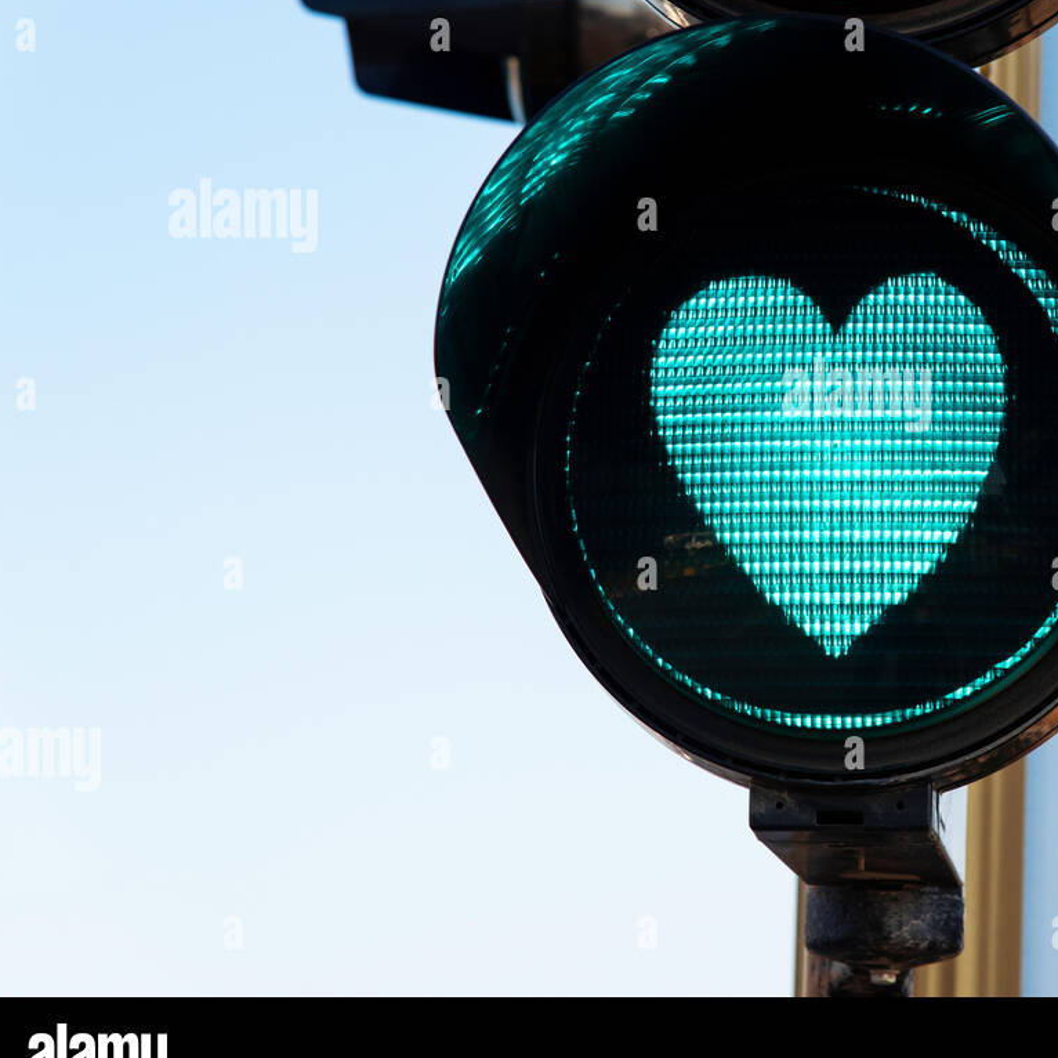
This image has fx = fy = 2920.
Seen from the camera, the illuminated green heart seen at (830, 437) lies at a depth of 42.7 inches.
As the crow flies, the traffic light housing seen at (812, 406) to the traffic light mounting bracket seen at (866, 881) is 7.2 inches.
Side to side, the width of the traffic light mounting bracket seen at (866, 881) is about 3.3 inches.
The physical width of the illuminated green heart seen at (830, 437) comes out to 5.1 inches.
